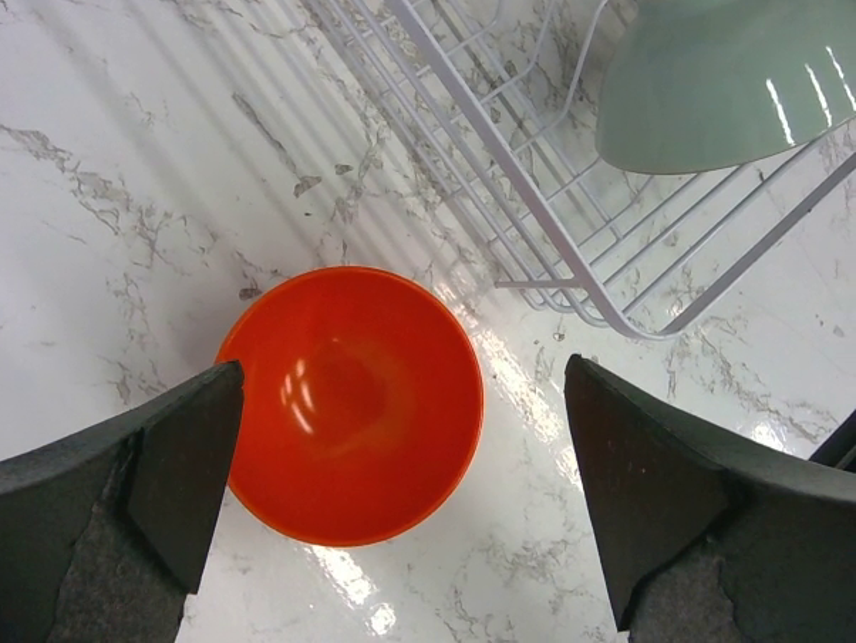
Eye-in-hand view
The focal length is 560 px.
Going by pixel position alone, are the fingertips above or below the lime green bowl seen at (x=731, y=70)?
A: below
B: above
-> A
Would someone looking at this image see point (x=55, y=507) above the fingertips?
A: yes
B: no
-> B
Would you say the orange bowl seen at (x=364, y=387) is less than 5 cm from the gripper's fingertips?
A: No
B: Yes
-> A
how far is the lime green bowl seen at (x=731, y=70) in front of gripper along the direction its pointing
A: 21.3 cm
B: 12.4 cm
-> B
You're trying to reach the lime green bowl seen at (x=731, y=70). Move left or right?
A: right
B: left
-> A
